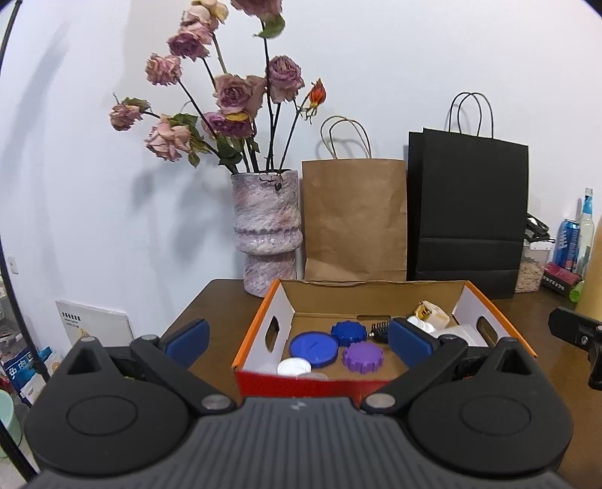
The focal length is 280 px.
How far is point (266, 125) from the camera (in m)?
0.552
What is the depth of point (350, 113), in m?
0.529
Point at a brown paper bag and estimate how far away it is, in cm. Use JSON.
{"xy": [354, 217], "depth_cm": 52.7}
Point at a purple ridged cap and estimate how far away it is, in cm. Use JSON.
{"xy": [363, 357], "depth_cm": 33.5}
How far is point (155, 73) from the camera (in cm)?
36.8
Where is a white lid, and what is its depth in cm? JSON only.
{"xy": [293, 366], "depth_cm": 32.3}
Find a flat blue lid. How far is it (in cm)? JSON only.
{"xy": [314, 348], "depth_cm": 36.6}
